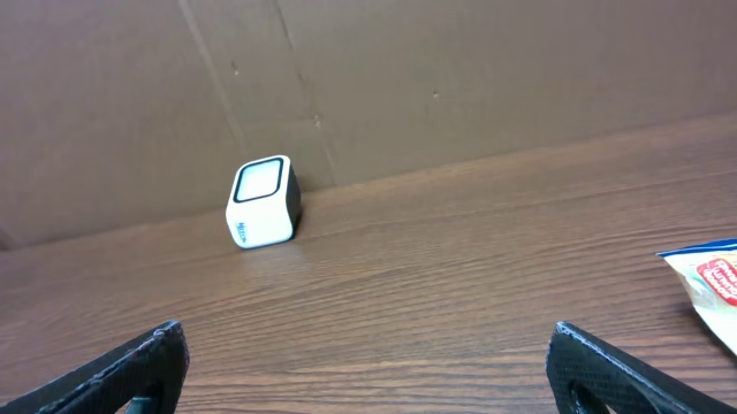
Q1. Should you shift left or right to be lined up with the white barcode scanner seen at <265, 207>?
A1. left

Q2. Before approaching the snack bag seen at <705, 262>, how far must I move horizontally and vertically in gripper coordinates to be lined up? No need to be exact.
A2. right by 0.22 m; down by 0.06 m

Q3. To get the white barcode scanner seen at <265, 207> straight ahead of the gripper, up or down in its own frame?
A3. down

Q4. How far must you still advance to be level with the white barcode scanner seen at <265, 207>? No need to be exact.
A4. 0.38 m

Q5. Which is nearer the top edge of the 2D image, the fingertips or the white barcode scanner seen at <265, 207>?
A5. the white barcode scanner seen at <265, 207>

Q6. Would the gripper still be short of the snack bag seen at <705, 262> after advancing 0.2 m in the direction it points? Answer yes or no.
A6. no

